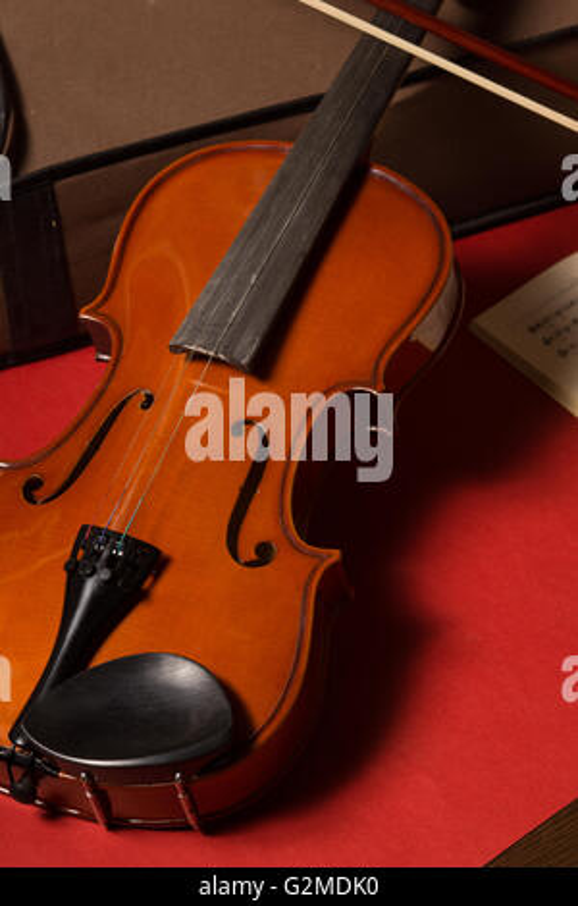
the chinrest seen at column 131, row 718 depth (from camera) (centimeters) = 81
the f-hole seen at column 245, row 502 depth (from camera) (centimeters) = 88
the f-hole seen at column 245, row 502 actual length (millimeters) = 79
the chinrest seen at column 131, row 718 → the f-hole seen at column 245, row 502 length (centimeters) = 14
